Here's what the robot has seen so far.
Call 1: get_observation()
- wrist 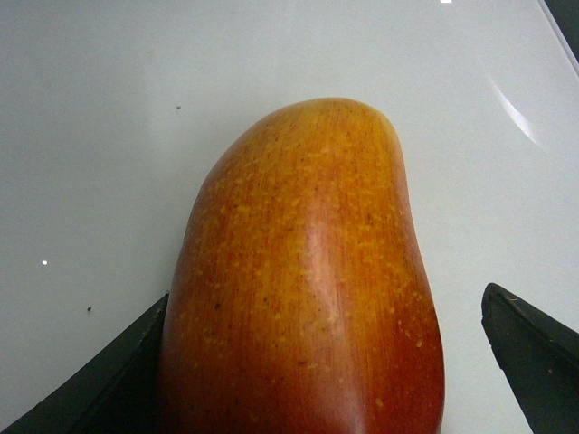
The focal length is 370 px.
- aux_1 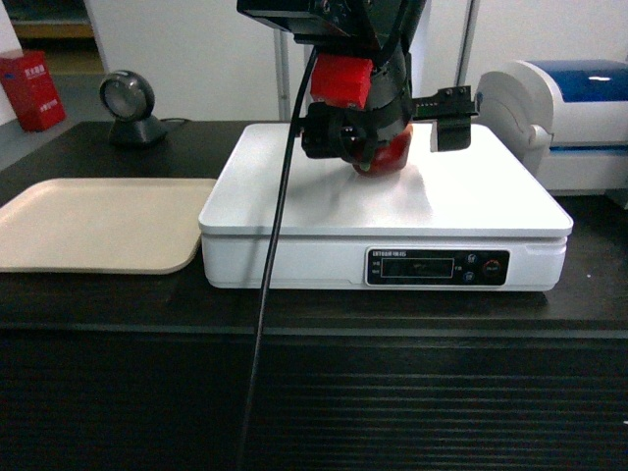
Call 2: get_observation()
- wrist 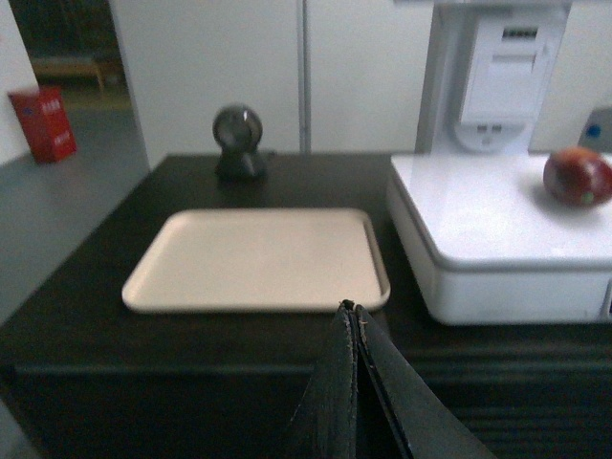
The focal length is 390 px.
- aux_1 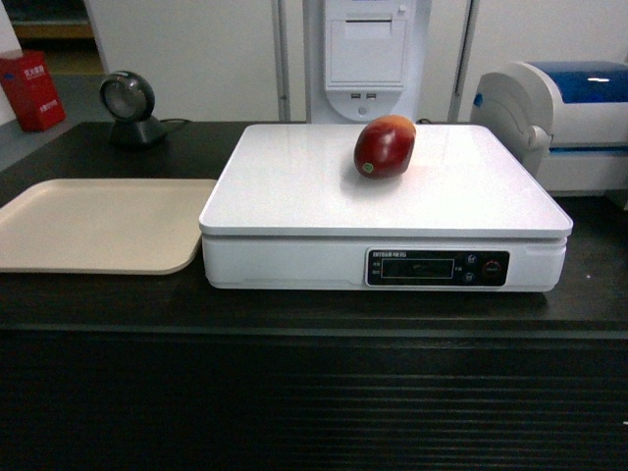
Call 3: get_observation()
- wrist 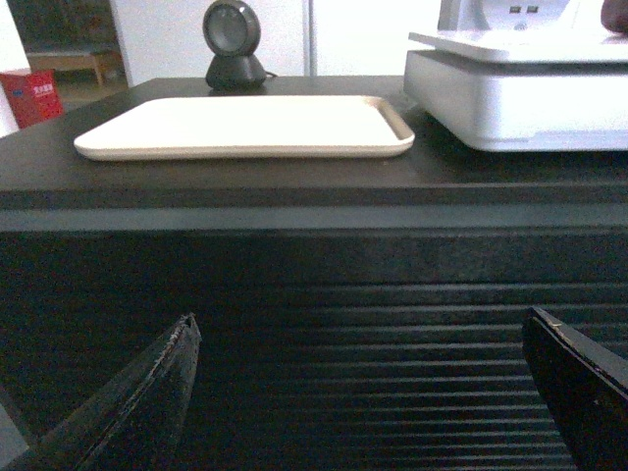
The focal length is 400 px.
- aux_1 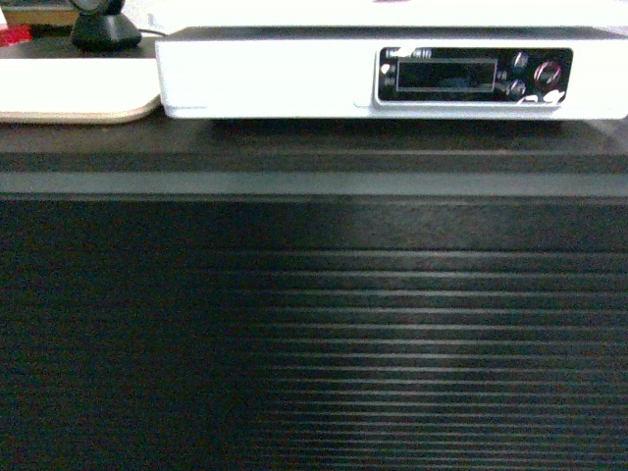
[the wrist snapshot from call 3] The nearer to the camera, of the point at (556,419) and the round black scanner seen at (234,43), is the point at (556,419).
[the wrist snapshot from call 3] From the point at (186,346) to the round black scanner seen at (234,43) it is 67.1 cm.
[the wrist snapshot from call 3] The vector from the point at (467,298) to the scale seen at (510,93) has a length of 16.3 cm.
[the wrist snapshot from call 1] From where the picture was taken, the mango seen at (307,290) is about 6.2 cm away.
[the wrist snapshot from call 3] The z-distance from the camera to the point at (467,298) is 33.3 cm.
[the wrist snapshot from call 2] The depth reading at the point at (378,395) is 7.0 cm.
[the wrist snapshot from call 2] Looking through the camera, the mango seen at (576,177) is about 40.3 cm away.
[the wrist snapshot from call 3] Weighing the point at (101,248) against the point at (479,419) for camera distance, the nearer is the point at (101,248).
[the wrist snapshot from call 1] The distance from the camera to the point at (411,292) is 7.1 cm.
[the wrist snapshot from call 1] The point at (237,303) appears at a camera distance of 6.2 cm.
